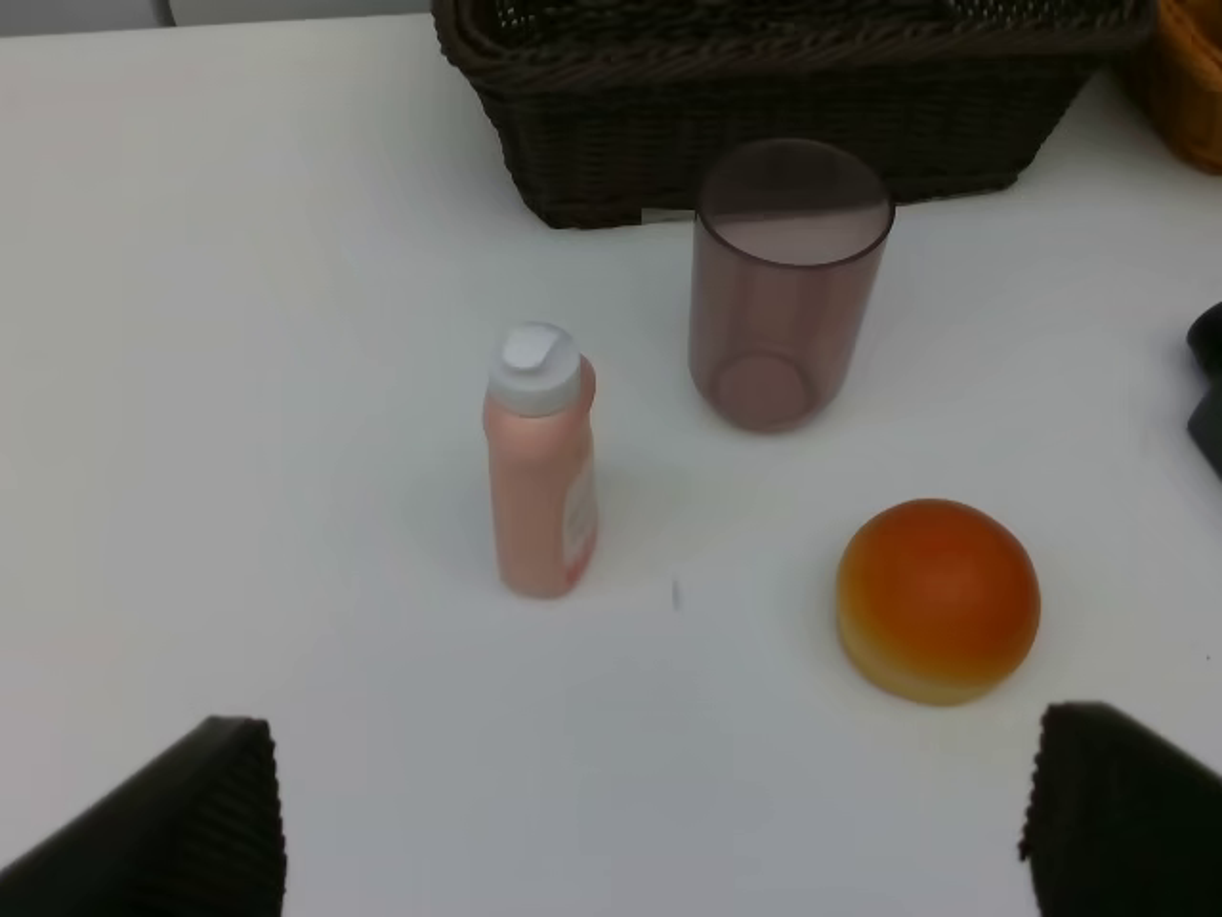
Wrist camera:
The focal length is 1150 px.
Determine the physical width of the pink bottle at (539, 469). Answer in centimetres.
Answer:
around 3.4 centimetres
